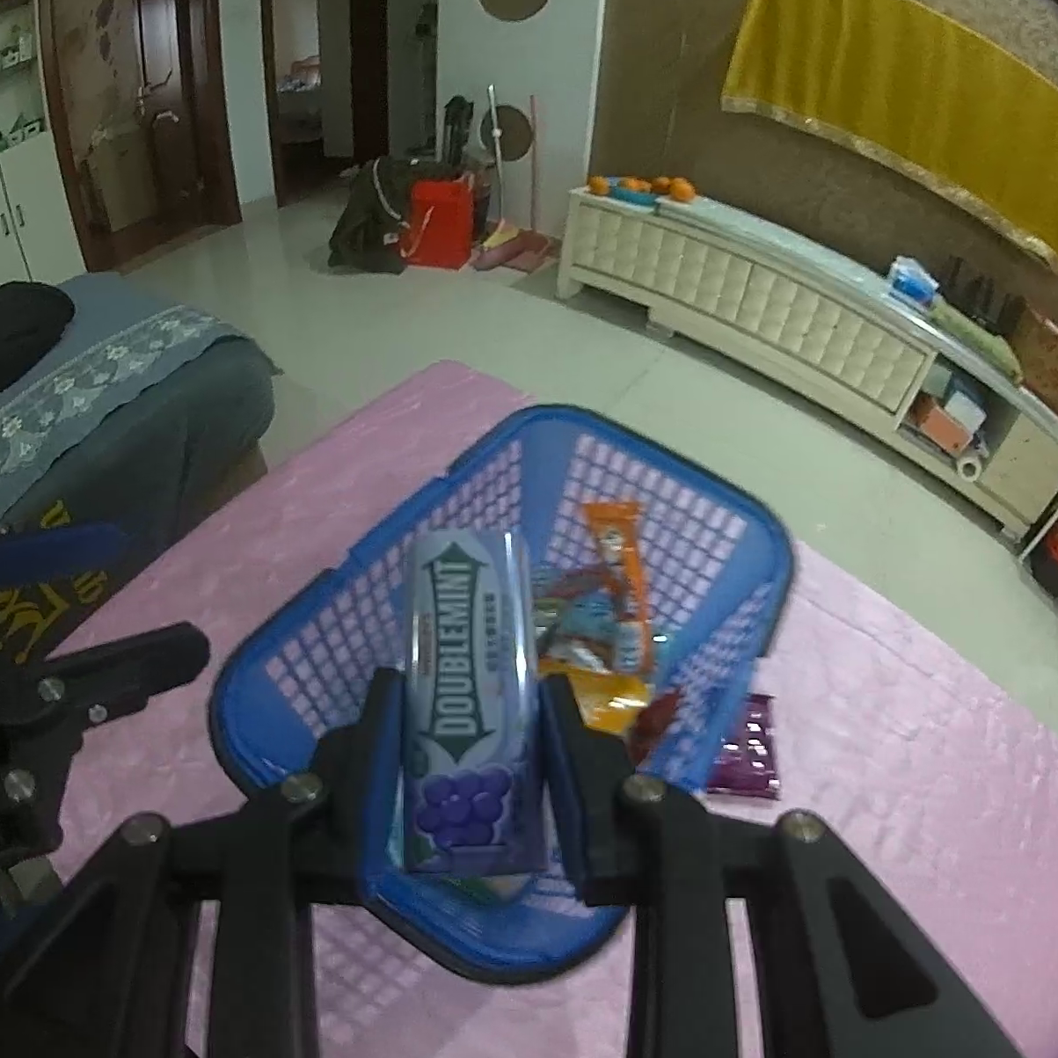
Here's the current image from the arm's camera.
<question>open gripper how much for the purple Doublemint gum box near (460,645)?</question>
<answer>I'd put it at 26mm.</answer>
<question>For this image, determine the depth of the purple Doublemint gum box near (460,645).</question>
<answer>The depth is 111mm.</answer>
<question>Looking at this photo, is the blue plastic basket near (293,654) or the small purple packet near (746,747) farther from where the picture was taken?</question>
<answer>The small purple packet lies farther out.</answer>
